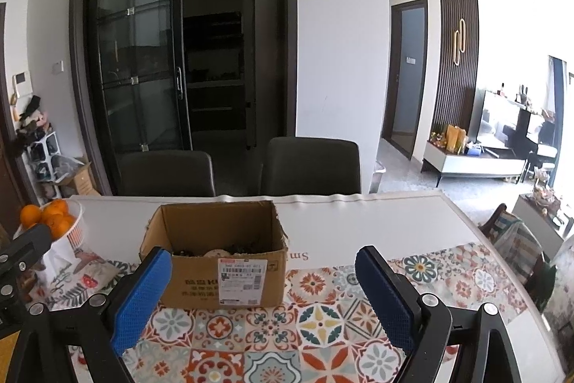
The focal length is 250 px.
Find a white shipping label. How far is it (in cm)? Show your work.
Pixel: (240, 277)
Endpoints: (218, 281), (264, 282)
Span in pixels = √((264 - 218)² + (282 - 281)²) = 46 px
Actual span ≈ 7.5 cm
Distance from the camera = focal length × actual span / span in pixels = 250 × 7.5 / 46 = 40.8 cm
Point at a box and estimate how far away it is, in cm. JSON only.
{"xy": [203, 283], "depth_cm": 37.3}
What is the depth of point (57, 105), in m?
1.344
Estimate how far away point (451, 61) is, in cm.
187.8
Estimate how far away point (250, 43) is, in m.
1.479
